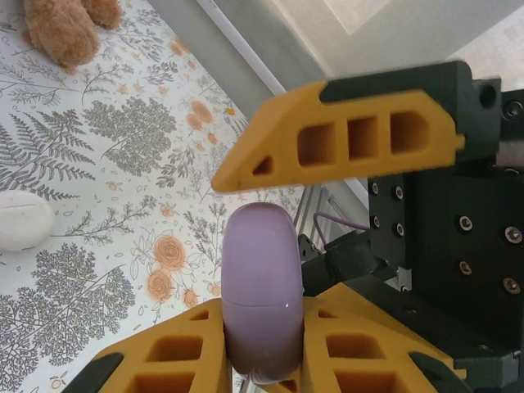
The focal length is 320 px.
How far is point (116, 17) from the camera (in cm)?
46.0
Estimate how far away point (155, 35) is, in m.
0.560
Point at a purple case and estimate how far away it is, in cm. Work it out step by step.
Location: (262, 295)
Edges: (221, 293), (302, 293)
Apparent span = 302 − 221 = 81 px
True span ≈ 1.9 cm
Depth = focal length × true span ÷ apparent span = 320 × 1.9 ÷ 81 = 7.5 cm
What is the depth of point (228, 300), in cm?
7.3
